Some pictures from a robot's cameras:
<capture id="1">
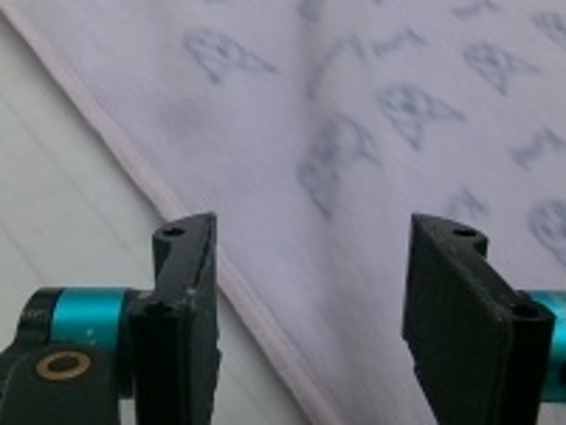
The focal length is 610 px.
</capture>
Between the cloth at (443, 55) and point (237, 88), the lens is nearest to point (237, 88).
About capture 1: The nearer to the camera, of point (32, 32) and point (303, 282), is point (303, 282).
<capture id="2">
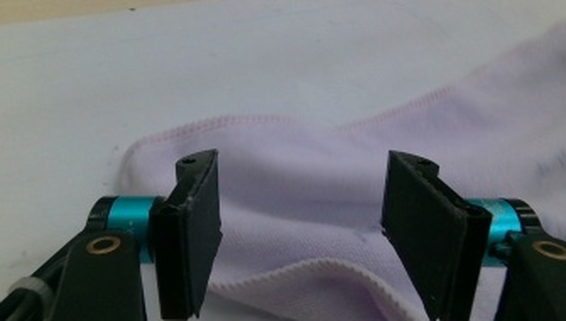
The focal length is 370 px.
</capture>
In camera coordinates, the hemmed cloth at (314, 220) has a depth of 15.4 centimeters.
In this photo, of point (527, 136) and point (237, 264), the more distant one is point (527, 136).
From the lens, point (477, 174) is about 19.4 centimeters away.
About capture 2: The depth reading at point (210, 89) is 18.5 centimeters.
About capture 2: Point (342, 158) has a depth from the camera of 17.2 centimeters.
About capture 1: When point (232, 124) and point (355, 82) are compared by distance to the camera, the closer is point (232, 124).
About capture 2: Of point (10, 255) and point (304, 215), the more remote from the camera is point (304, 215).
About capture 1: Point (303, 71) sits 20.5 centimeters from the camera.
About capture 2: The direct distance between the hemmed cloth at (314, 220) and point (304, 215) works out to 0.5 centimeters.
